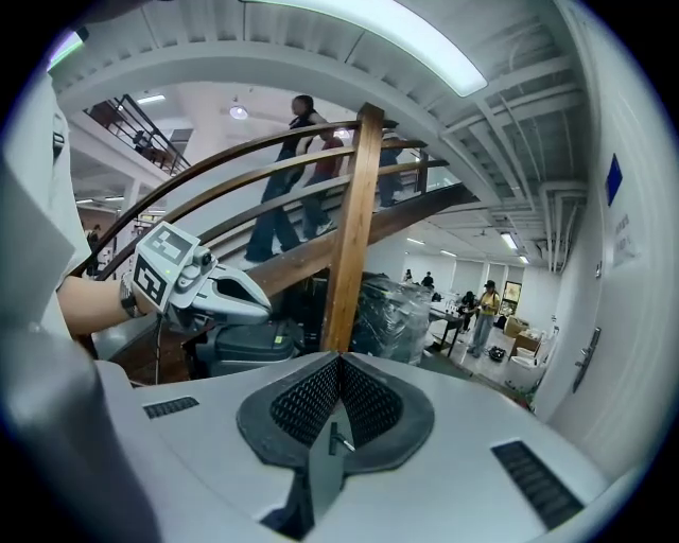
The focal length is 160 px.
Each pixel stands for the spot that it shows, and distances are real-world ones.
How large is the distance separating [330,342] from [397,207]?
3.601ft

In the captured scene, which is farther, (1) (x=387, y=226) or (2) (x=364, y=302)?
(2) (x=364, y=302)

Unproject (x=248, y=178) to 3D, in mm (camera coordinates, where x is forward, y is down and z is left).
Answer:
(694, -497, 480)

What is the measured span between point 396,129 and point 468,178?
1.028 meters

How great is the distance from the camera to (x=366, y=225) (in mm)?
923

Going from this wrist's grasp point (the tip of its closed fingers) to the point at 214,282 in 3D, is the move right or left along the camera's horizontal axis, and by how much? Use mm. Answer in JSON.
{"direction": "left", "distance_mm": 179}

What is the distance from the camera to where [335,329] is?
37.22 inches

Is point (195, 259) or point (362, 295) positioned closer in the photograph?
point (195, 259)

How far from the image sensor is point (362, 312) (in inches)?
59.74

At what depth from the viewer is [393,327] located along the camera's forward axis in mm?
1304

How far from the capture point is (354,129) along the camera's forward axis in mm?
882

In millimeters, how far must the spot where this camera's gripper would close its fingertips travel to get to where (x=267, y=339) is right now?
932

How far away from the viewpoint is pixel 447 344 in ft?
8.196

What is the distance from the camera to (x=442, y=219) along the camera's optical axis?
303.1 cm

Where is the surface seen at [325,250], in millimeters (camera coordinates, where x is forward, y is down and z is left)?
(1015, -148, 102)

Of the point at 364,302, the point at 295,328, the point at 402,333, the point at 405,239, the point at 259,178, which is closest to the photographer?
the point at 259,178

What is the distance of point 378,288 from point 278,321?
34.55 inches

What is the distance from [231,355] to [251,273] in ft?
1.591

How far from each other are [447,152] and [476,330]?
12.022ft

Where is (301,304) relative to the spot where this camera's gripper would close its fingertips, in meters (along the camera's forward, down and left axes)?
(1.380, 0.242, 0.366)

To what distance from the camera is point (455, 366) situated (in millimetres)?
1938

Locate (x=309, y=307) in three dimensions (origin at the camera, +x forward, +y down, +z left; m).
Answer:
(1.498, 0.317, 0.304)

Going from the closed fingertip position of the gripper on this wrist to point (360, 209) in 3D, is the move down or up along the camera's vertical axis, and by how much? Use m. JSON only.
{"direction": "up", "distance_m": 0.430}

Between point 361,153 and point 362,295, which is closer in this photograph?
point 361,153

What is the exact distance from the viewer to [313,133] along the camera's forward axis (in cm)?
78.8

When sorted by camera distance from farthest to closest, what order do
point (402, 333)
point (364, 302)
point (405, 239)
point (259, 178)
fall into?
point (405, 239)
point (364, 302)
point (402, 333)
point (259, 178)

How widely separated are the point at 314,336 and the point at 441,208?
1810mm
